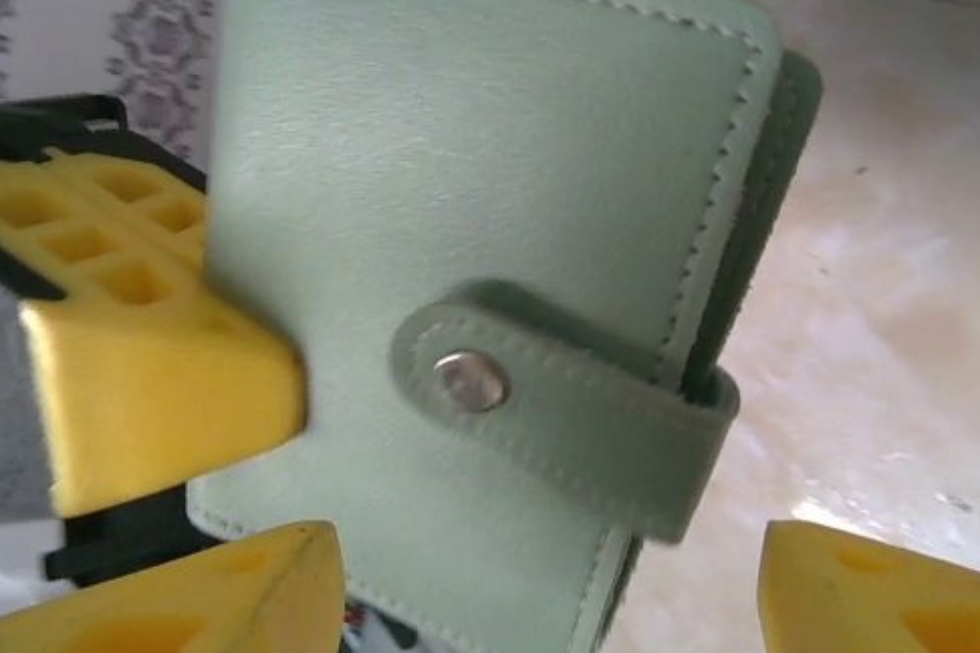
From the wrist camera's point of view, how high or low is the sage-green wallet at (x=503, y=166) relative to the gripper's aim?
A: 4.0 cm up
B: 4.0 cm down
A
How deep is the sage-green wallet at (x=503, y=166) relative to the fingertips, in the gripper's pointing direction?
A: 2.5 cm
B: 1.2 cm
A
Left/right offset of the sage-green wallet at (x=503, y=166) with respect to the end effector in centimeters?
0.6 cm to the left
